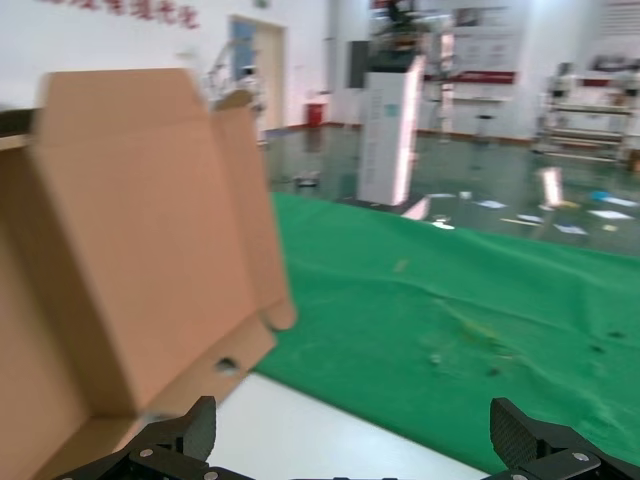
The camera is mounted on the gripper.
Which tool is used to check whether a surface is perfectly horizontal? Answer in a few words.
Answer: A spirit level
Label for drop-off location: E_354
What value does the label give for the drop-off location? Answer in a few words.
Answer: E_354
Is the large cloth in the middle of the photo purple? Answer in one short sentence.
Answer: No, the cloth is green.
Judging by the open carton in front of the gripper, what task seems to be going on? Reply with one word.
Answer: Packing
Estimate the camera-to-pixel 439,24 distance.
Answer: ~2.328 m.
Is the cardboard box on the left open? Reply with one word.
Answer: Yes
